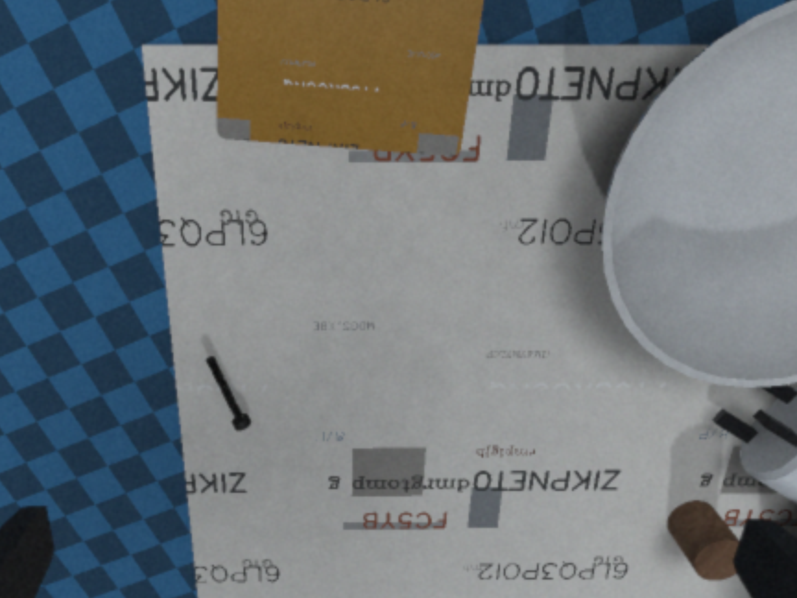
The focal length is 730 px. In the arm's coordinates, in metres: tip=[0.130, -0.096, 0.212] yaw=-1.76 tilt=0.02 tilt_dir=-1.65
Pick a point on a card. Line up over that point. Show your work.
Card: at (344, 59)
Going straight down, the gripper lands at: (347, 213)
Error right in the picture ≈ -0.002 m
Error up in the picture ≈ 0.053 m
Picture right, in the arm's axes = (cos(yaw), sin(yaw)) = (cos(-1.76), sin(-1.76)) = (-0.188, -0.982)
Picture up, in the arm's axes = (-sin(yaw), cos(yaw)) = (0.982, -0.188)
Move = error right × picture right + error up × picture up = -0.002 × (-0.188, -0.982) + 0.053 × (0.982, -0.188) = (0.052, -0.008) m
New position = tip + move = (0.130, -0.096) + (0.052, -0.008) = (0.182, -0.104) m
Distance to move = √(0.052² + (-0.008)²) = 0.053 m
Lined up already (within 0.02 m)? 0.053 ≥ 0.02, so no
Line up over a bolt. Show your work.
Bolt: at (238, 418)
Going straight down, the gripper lands at: (347, 213)
Error right in the picture ≈ -0.042 m
Error up in the picture ≈ -0.084 m
Picture right, in the arm's axes = (cos(yaw), sin(yaw)) = (cos(-1.76), sin(-1.76)) = (-0.188, -0.982)
Picture up, in the arm's axes = (-sin(yaw), cos(yaw)) = (0.982, -0.188)
Move = error right × picture right + error up × picture up = -0.042 × (-0.188, -0.982) + (-0.084) × (0.982, -0.188) = (-0.075, 0.057) m
New position = tip + move = (0.130, -0.096) + (-0.075, 0.057) = (0.055, -0.039) m
Distance to move = √((-0.075)² + 0.057²) = 0.094 m
Lined up already (within 0.02 m)? 0.094 ≥ 0.02, so no
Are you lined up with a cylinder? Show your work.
Cylinder: at (703, 539)
Going straight down, the gripper lands at: (347, 213)
Error right in the picture ≈ 0.154 m
Error up in the picture ≈ -0.131 m
Picture right, in the arm's axes = (cos(yaw), sin(yaw)) = (cos(-1.76), sin(-1.76)) = (-0.188, -0.982)
Picture up, in the arm's axes = (-sin(yaw), cos(yaw)) = (0.982, -0.188)
Move = error right × picture right + error up × picture up = 0.154 × (-0.188, -0.982) + (-0.131) × (0.982, -0.188) = (-0.158, -0.127) m
New position = tip + move = (0.130, -0.096) + (-0.158, -0.127) = (-0.028, -0.223) m
Distance to move = √((-0.158)² + (-0.127)²) = 0.203 m
Lined up (within 0.02 m)? 0.203 ≥ 0.02, so no
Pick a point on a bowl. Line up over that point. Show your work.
Bowl: at (775, 196)
Going straight down, the gripper lands at: (347, 213)
Error right in the picture ≈ 0.155 m
Error up in the picture ≈ 0.009 m
Picture right, in the arm's axes = (cos(yaw), sin(yaw)) = (cos(-1.76), sin(-1.76)) = (-0.188, -0.982)
Picture up, in the arm's axes = (-sin(yaw), cos(yaw)) = (0.982, -0.188)
Move = error right × picture right + error up × picture up = 0.155 × (-0.188, -0.982) + 0.009 × (0.982, -0.188) = (-0.020, -0.154) m
New position = tip + move = (0.130, -0.096) + (-0.020, -0.154) = (0.110, -0.250) m
Distance to move = √((-0.020)² + (-0.154)²) = 0.155 m
Lined up already (within 0.02 m)? 0.155 ≥ 0.02, so no
